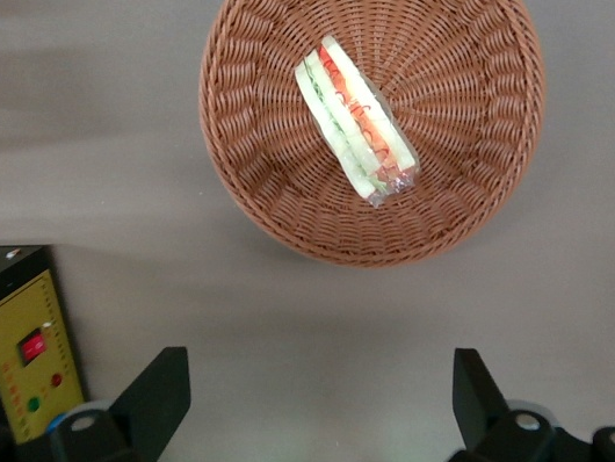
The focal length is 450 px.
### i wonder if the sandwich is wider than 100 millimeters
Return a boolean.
false

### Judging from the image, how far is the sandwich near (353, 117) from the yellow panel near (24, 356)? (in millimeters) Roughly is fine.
395 millimeters

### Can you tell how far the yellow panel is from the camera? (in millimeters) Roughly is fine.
435 millimeters

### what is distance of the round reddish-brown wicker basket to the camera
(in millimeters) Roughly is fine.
435 millimeters

